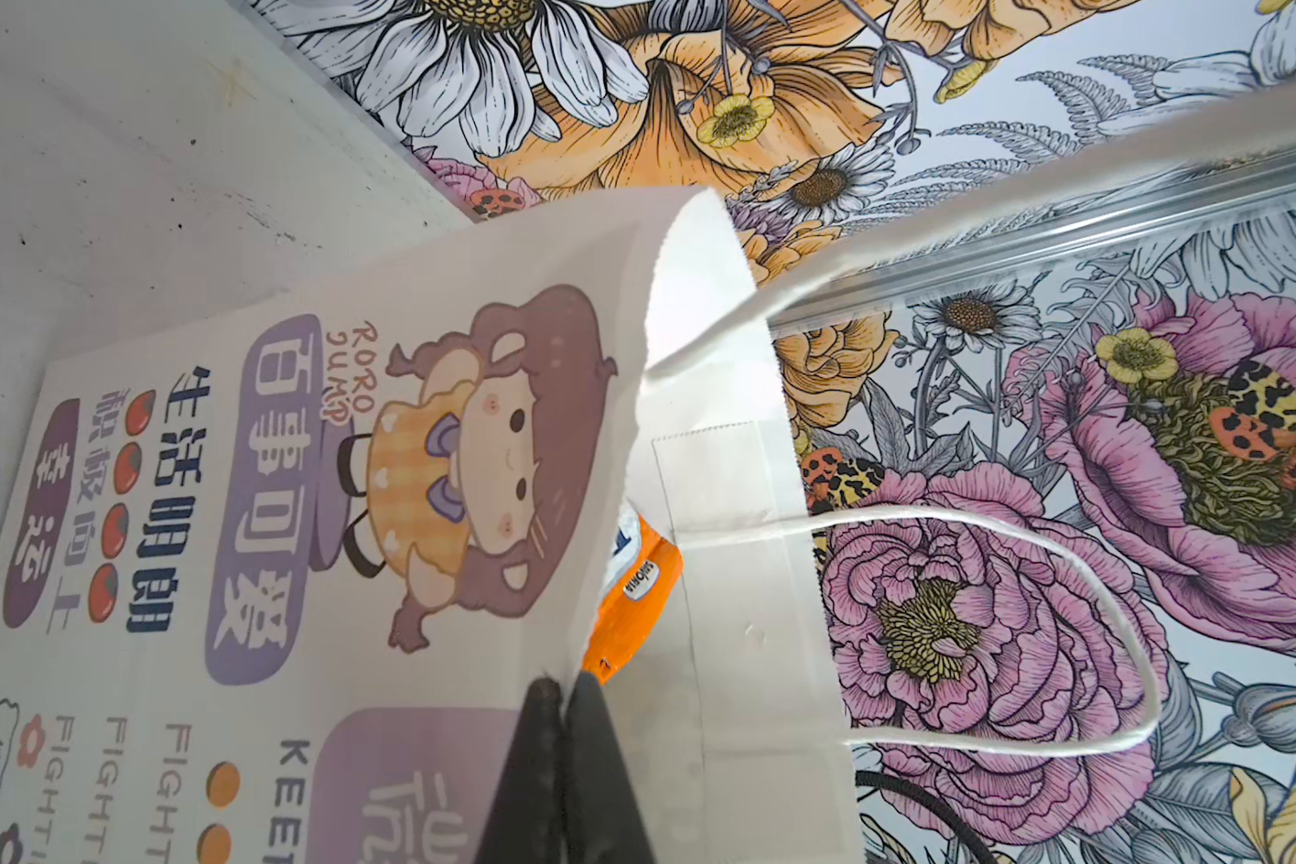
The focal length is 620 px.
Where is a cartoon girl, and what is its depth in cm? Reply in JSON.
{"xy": [469, 469], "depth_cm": 12.9}
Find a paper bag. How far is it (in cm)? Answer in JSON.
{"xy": [309, 523], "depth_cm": 14.9}
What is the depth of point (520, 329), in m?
0.134
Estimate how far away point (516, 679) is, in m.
0.107
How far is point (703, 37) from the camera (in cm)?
46.2
